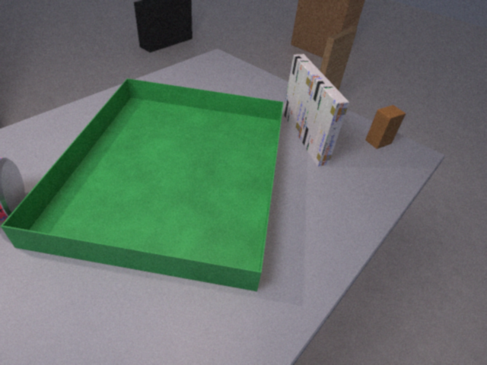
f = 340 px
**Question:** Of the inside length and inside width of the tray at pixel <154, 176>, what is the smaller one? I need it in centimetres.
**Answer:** 31.9 cm

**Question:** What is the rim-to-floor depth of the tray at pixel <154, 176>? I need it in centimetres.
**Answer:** 4.4 cm

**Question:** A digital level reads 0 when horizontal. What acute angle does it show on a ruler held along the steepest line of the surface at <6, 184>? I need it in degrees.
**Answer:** 90°

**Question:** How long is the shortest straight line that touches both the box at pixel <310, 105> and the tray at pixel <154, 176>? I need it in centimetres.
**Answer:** 1.5 cm

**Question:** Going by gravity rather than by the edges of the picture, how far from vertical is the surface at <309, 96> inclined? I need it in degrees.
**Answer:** 0°

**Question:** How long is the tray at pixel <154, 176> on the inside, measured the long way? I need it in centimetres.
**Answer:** 38.8 cm

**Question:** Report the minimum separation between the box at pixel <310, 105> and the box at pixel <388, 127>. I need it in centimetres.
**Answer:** 11.0 cm

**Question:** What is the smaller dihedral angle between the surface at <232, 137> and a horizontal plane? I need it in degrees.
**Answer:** 0°

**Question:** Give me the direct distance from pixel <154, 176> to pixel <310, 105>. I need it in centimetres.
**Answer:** 29.8 cm

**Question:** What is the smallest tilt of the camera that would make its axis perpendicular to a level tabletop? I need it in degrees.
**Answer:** 46°

